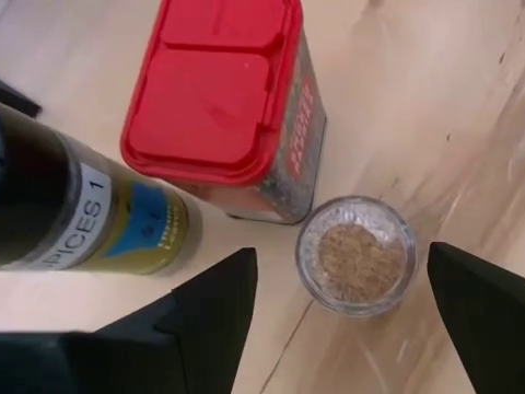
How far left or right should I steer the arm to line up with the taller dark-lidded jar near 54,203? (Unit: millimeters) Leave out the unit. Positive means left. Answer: +78
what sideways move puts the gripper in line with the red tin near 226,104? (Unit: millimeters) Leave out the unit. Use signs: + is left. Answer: +33
